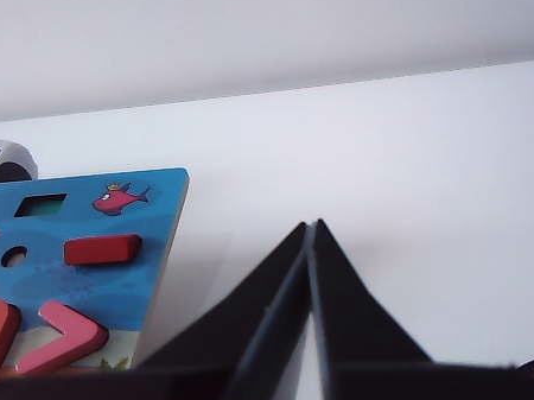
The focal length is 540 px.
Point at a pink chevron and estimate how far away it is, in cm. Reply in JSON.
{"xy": [84, 335], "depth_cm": 21.5}
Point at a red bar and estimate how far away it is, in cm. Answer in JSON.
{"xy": [102, 248], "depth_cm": 24.5}
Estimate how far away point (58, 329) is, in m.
0.22
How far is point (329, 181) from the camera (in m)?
0.37
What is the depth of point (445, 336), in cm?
24.0
